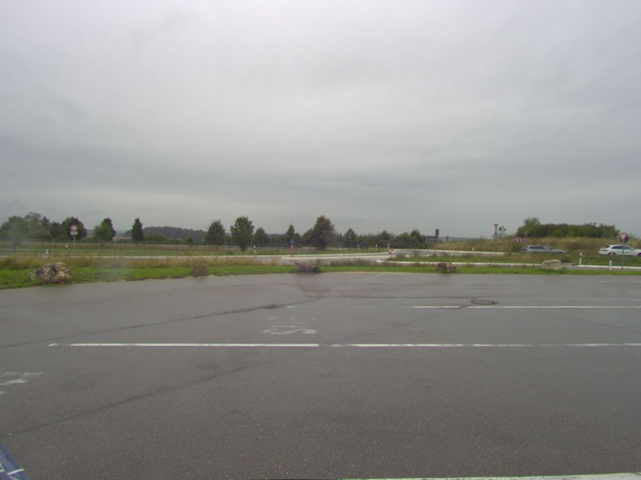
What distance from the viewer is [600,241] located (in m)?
62.5

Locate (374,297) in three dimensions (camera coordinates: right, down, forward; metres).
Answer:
(1.50, 1.56, 11.31)

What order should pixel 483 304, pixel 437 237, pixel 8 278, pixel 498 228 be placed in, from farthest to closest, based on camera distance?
pixel 437 237, pixel 498 228, pixel 8 278, pixel 483 304

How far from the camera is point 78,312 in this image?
317 inches

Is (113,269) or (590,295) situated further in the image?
(113,269)

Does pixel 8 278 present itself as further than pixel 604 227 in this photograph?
No

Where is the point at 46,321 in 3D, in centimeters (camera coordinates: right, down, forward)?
(-503, 146, 708)

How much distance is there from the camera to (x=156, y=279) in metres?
14.0

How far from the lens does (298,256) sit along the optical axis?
51482 mm

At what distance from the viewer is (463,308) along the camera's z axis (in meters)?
9.95

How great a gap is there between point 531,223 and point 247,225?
5661 cm

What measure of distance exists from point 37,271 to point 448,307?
1176 cm

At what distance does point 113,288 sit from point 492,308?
1042cm

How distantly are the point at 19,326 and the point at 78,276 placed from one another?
7.06 metres

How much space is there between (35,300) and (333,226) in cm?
5595

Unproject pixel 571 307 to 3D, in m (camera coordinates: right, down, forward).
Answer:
(6.10, 1.61, 10.11)

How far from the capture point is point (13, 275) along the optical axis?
12.1m

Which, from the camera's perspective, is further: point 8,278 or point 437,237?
point 437,237

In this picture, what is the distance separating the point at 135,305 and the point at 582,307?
10725 millimetres

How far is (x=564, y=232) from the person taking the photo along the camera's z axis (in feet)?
227

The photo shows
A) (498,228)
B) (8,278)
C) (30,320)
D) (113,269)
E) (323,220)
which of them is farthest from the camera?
(323,220)

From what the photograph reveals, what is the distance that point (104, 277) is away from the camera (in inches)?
527

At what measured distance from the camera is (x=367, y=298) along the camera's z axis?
37.3 ft
